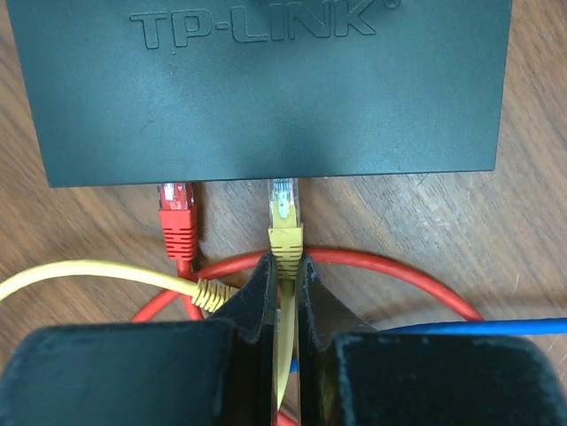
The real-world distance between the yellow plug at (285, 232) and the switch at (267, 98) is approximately 0.050 m.
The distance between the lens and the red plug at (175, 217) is 0.140 m.
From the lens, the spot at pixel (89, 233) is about 0.158 m away.
